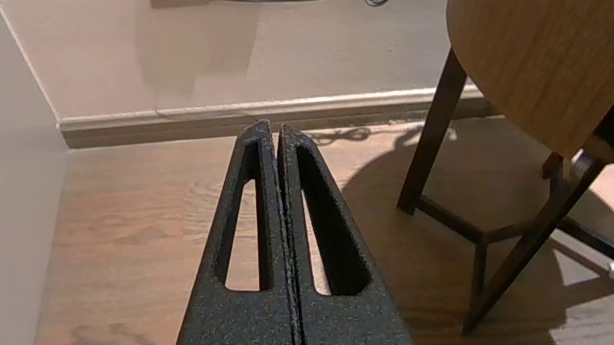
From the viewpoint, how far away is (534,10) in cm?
38.8

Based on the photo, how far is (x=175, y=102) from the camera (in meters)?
0.865

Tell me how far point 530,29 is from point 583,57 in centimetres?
4.3

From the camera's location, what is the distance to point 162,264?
77.6 centimetres

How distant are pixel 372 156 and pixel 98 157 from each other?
1.620ft

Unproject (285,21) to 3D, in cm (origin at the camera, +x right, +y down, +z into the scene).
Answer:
(-3.5, -22.8, 76.7)

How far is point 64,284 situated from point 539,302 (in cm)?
70.1

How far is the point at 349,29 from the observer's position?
799 mm

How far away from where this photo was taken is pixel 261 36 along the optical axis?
0.781 m

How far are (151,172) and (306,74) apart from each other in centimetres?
31.9

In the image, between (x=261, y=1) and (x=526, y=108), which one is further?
(x=261, y=1)

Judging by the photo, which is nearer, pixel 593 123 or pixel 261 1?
pixel 593 123

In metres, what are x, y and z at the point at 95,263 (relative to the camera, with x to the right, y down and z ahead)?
(-0.332, 0.143, 0.768)

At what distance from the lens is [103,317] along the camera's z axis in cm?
71.9

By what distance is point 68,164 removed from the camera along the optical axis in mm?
873

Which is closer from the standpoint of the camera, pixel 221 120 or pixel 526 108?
pixel 526 108

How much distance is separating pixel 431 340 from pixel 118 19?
64.0 cm

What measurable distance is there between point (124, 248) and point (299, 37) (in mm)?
433

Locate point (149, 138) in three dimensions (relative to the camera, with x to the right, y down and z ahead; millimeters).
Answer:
(-291, -62, 912)

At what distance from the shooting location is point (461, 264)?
2.684ft

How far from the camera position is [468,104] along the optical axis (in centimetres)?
96.7
